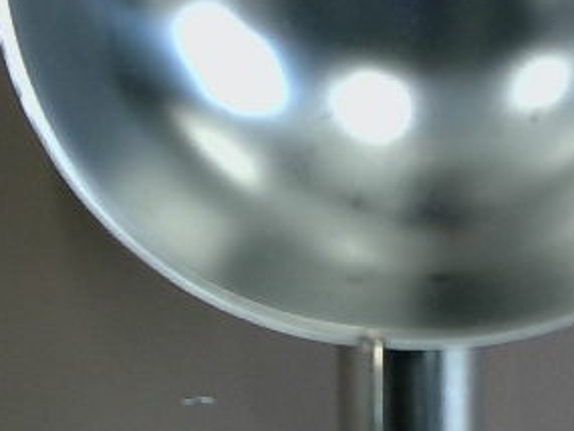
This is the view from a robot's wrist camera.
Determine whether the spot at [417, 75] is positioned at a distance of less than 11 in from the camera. Yes.
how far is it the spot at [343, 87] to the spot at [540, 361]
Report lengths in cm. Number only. 8.2
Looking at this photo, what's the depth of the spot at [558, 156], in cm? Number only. 10.8
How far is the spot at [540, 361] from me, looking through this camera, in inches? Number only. 6.8
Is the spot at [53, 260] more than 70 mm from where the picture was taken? Yes.
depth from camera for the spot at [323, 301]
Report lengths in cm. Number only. 10.5
